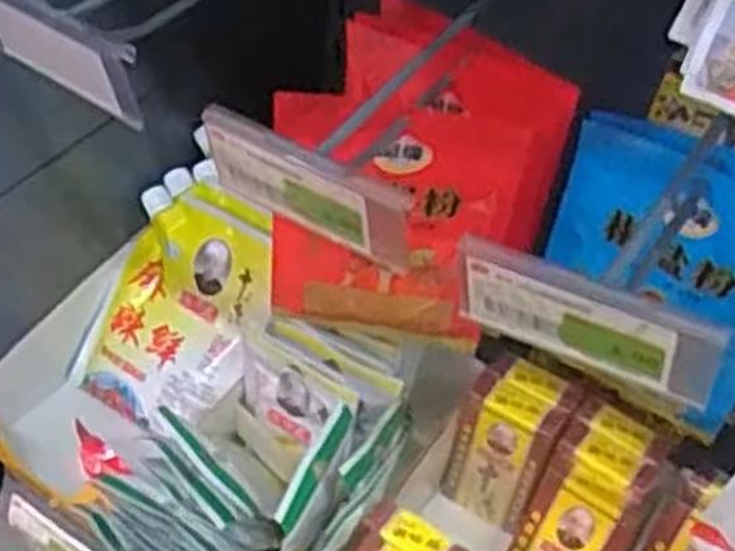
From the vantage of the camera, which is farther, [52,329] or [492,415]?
[52,329]

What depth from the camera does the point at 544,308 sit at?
39.0 centimetres

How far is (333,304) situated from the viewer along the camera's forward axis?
1.963 ft

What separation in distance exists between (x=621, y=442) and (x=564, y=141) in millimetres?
222

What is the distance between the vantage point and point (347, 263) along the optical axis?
571 mm

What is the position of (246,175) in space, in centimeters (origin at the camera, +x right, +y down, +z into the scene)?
(-5.3, -4.4, 44.9)

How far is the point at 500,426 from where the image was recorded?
67.1 centimetres

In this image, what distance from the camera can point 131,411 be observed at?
744mm

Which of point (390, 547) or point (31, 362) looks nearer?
point (390, 547)

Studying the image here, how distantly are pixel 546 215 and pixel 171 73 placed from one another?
29.2 centimetres

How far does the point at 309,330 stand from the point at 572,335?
28.8 cm

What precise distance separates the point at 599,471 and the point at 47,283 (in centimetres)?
39.5

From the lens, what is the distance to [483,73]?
52.6cm

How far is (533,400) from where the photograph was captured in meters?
0.664

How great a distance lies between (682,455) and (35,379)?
17.88 inches

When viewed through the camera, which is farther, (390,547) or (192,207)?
(192,207)

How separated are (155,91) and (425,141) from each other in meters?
0.266

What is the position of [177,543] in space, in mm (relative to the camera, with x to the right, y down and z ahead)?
(-108, 153, 588)

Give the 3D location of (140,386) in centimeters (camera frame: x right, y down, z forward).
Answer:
(-16.3, 8.0, 74.0)

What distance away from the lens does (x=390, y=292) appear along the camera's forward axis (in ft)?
1.906

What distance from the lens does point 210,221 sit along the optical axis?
736mm

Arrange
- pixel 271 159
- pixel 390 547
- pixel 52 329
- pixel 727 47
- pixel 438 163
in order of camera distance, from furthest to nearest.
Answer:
pixel 52 329, pixel 390 547, pixel 438 163, pixel 271 159, pixel 727 47

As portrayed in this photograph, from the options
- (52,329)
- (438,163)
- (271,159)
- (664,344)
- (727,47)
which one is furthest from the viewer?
(52,329)
